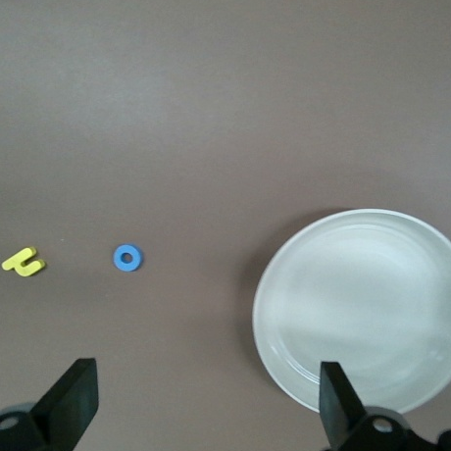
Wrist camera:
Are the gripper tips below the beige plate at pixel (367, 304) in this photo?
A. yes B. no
A. yes
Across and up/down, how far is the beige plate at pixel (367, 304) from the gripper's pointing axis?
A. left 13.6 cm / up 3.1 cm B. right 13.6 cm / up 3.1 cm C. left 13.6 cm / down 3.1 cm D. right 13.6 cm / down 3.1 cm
D. right 13.6 cm / down 3.1 cm
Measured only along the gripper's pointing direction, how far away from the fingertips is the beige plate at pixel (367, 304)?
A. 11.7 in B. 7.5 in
B. 7.5 in
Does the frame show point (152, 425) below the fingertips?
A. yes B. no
A. yes
